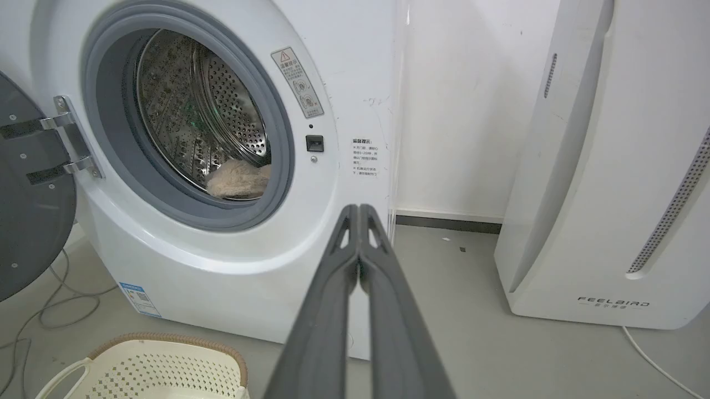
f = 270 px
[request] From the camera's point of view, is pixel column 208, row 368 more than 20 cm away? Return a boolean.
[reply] True
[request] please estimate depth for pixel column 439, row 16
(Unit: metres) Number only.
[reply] 0.670
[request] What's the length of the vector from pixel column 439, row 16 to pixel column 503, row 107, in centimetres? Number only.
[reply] 29.3
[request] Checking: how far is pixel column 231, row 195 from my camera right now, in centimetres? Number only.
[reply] 52.0
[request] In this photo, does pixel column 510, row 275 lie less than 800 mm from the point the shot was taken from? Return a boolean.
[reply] True
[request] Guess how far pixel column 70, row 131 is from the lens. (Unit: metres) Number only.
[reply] 0.421
